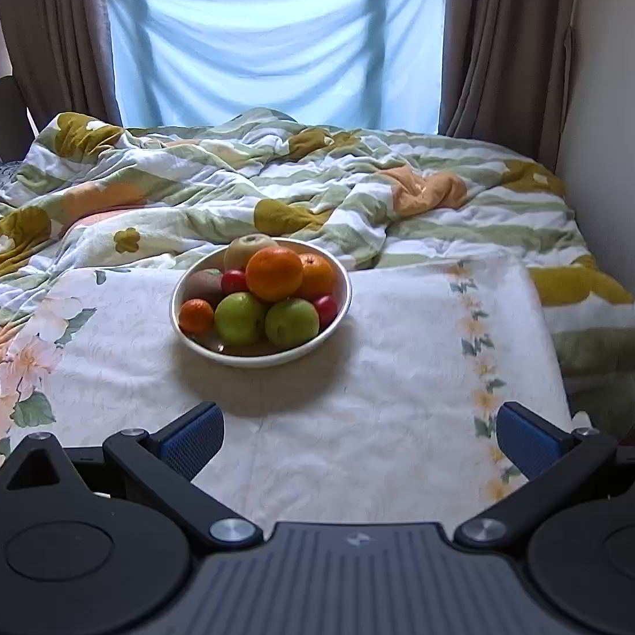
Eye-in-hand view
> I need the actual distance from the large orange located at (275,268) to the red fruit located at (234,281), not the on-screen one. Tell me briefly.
~5.3 cm
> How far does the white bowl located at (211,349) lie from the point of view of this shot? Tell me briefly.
Close to 41.7 cm.
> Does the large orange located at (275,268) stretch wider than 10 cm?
no
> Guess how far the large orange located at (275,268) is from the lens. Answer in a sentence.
The depth is 40.9 cm.
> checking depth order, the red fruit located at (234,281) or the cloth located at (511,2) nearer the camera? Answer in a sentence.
The red fruit is closer to the camera.
